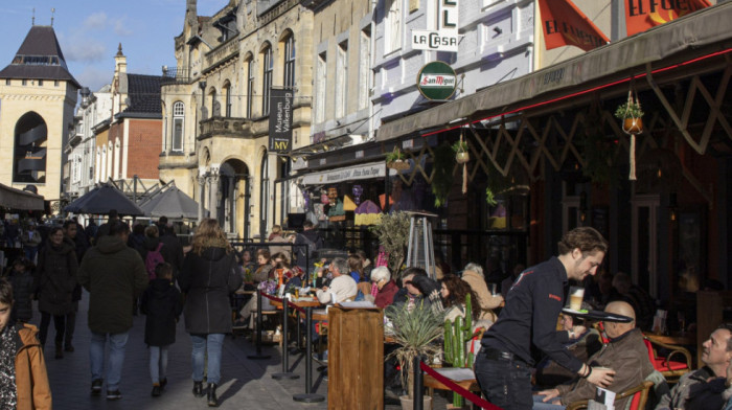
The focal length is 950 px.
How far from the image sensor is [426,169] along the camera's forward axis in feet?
56.0

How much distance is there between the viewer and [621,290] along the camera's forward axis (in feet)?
34.3

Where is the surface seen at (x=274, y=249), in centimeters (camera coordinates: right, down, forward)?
(-206, 100, 2141)

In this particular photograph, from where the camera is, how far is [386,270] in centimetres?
1262

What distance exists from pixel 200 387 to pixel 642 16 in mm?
6715

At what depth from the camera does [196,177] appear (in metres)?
46.5

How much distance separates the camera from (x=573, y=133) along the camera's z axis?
10.4m

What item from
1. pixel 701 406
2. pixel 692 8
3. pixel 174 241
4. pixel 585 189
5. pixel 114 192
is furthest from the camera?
pixel 114 192

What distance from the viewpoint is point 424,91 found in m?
16.8

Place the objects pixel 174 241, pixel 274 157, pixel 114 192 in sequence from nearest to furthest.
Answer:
pixel 174 241 → pixel 114 192 → pixel 274 157

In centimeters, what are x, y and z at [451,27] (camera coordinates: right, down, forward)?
(157, -327, 1758)

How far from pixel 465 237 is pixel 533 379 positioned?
9.34 meters

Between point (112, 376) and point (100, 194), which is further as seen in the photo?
point (100, 194)

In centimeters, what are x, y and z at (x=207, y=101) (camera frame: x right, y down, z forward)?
(-728, -473, 4378)

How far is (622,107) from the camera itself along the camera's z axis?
28.1 ft

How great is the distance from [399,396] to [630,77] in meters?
3.77

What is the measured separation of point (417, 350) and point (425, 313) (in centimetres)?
37

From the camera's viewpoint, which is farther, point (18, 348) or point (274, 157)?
point (274, 157)

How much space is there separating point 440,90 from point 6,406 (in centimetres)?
1260

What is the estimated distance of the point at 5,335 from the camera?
16.6 feet

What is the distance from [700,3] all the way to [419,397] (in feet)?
22.0

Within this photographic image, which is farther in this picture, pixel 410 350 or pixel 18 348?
pixel 410 350

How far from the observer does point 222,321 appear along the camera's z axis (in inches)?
369
